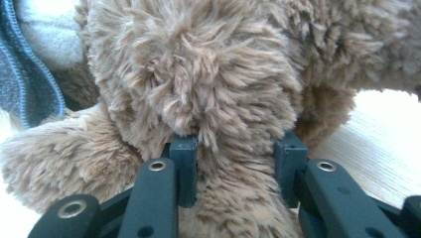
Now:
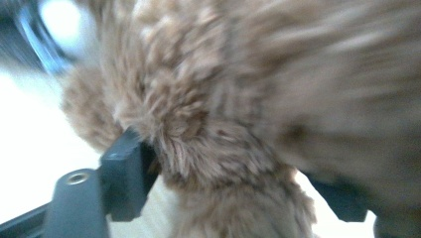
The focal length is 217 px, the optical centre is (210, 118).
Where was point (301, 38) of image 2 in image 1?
out of view
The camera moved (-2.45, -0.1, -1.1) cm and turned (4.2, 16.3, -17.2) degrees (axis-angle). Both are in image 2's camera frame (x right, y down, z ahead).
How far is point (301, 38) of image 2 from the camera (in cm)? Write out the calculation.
In image 1: out of view, so can't triangulate
Depth ~ 6.8 cm
